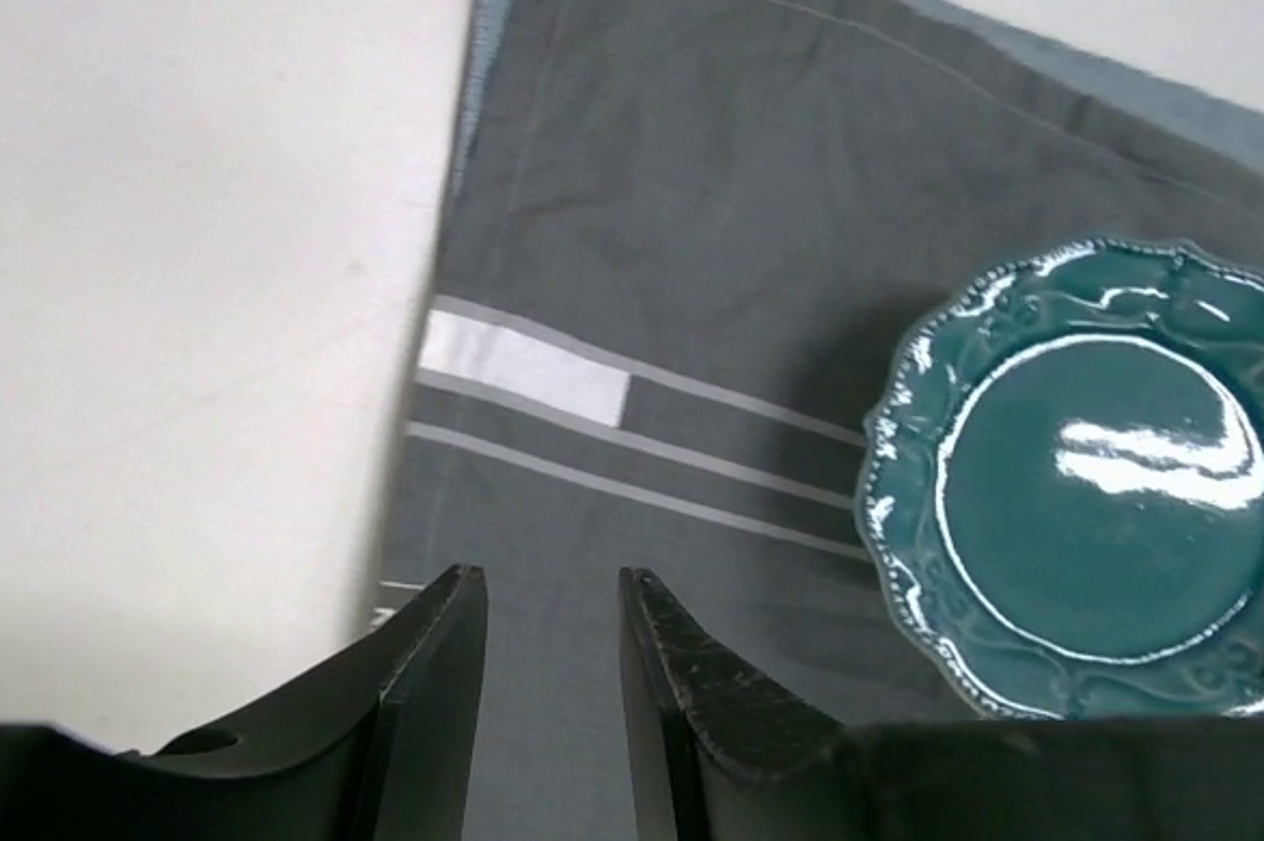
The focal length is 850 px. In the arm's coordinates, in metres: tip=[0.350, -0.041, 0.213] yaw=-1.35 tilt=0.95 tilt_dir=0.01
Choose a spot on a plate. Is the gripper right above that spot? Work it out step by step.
Plate: at (1060, 501)
Spot straight below the gripper: (431, 545)
Gap right in the picture ≈ 0.246 m
Gap up in the picture ≈ 0.014 m
Picture right, in the arm's axes = (cos(yaw), sin(yaw)) = (cos(-1.35), sin(-1.35)) = (0.219, -0.976)
Picture up, in the arm's axes = (-sin(yaw), cos(yaw)) = (0.976, 0.219)
Move = gap right × picture right + gap up × picture up = 0.246 × (0.219, -0.976) + 0.014 × (0.976, 0.219) = (0.068, -0.237) m
New position = tip + move = (0.350, -0.041) + (0.068, -0.237) = (0.418, -0.278) m
Length of the move = √(0.068² + (-0.237)²) = 0.247 m
Lined up (within 0.02 m)? 0.247 ≥ 0.02, so no
